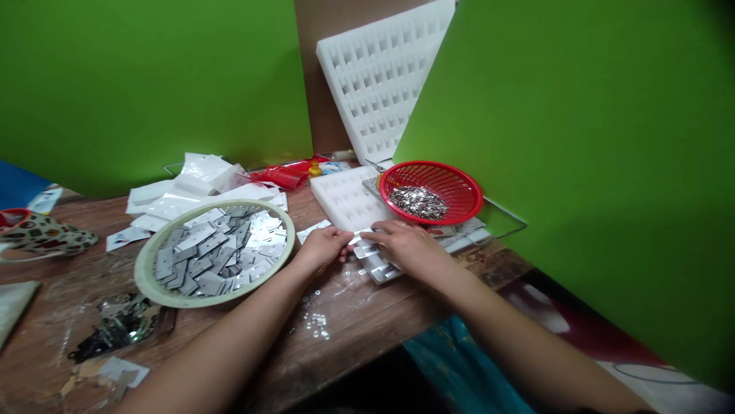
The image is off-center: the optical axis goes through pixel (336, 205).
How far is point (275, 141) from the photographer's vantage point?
655mm

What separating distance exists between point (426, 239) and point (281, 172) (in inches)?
15.83

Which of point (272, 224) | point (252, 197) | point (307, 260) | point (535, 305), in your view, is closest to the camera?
point (307, 260)

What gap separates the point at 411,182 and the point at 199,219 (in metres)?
0.433

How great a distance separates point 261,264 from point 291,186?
271 mm

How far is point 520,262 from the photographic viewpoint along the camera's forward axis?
374mm

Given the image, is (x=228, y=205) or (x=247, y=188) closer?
(x=228, y=205)

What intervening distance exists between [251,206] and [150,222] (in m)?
0.229

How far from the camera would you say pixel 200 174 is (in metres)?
0.433

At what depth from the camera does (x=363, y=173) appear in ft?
1.602

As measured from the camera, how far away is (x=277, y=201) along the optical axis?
44.9cm

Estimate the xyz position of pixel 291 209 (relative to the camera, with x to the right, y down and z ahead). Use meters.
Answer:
(-0.116, 0.012, 0.465)

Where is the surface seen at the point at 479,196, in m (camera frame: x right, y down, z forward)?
(0.234, -0.019, 0.297)

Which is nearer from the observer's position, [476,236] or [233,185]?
[476,236]

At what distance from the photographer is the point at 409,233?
25.5 cm

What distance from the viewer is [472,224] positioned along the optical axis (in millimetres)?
341

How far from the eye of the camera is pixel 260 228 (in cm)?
34.0

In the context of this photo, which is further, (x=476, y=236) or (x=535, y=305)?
(x=535, y=305)

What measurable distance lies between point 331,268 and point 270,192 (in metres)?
0.272

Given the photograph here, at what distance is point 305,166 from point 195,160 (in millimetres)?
294

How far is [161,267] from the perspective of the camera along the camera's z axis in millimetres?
278

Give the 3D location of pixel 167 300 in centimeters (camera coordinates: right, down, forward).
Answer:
(-22.3, 16.6, 23.8)

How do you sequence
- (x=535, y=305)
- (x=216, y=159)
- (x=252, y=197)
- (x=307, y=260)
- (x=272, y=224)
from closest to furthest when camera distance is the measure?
(x=307, y=260)
(x=272, y=224)
(x=252, y=197)
(x=216, y=159)
(x=535, y=305)
